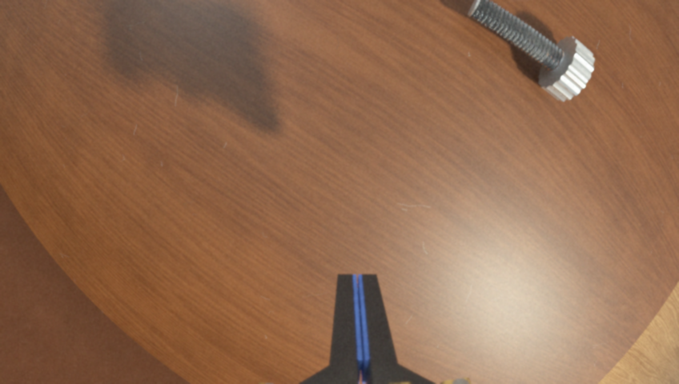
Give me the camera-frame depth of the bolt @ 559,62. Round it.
~13 centimetres

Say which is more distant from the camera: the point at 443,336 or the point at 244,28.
the point at 443,336

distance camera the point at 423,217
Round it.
~18 centimetres

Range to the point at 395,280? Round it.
~19 centimetres

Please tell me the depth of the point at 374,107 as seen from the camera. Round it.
~17 centimetres

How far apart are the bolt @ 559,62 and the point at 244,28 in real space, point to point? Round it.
~19 centimetres

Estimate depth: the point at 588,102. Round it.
~16 centimetres

